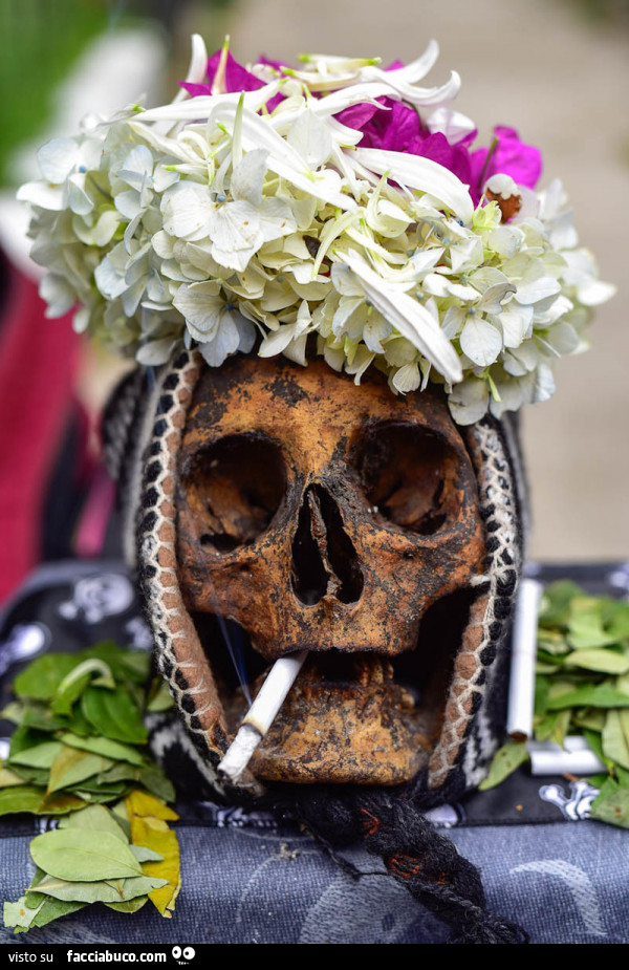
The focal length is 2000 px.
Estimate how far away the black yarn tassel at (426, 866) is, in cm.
64.8
